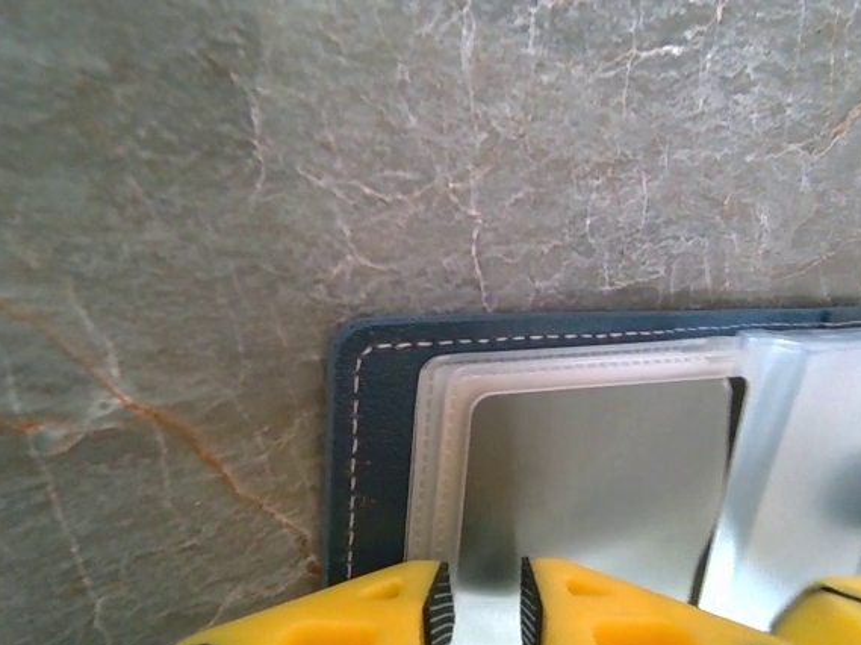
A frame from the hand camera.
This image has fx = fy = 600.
Is the card holder at (372, 454) left or right of the robot hand? Answer in a sentence.

With the gripper as reference, the card holder at (372, 454) sits to the left.

Is the silver-grey card at (603, 470) left or right of the robot hand? Answer in a sentence.

With the gripper as reference, the silver-grey card at (603, 470) sits to the right.

How much up or down, in end-effector terms, separates the jaws' aim from the silver-grey card at (603, 470) in centimeters? Answer in a sentence.

In the tool frame, the up-or-down offset from the tool line to the silver-grey card at (603, 470) is 1.0 centimeters up.

by how far is the card holder at (372, 454) above or below the gripper axis in the wrist cam image
(in centimeters) Answer in a sentence.

In the tool frame, the up-or-down offset from the tool line to the card holder at (372, 454) is 2.5 centimeters up.

